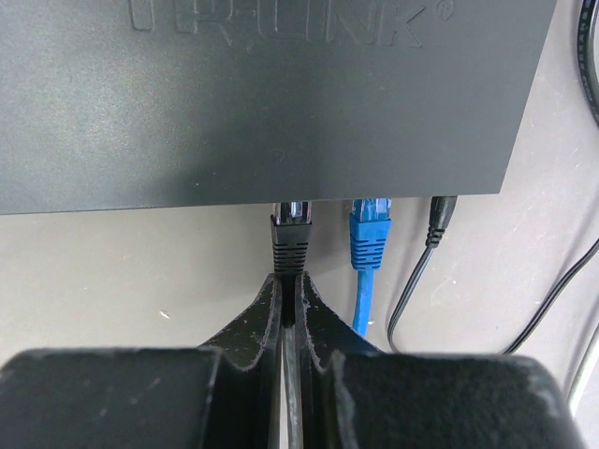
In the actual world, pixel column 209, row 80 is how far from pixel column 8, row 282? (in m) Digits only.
0.101

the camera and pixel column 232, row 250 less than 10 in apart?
Yes.

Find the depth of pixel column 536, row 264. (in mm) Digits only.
186

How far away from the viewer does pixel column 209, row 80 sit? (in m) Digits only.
0.096

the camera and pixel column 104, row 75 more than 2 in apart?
Yes.

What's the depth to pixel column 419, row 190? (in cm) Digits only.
12.0

